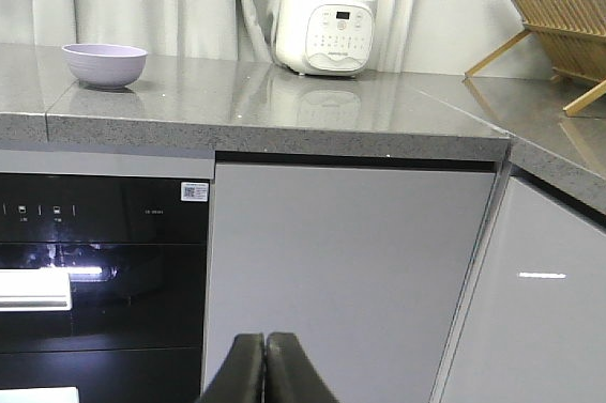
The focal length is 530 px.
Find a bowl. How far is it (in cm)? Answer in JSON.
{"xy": [109, 66], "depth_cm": 84.2}
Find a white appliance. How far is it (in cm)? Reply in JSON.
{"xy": [323, 37], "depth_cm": 114.1}
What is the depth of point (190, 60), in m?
1.265
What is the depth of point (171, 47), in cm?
131.4
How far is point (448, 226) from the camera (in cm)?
90.3
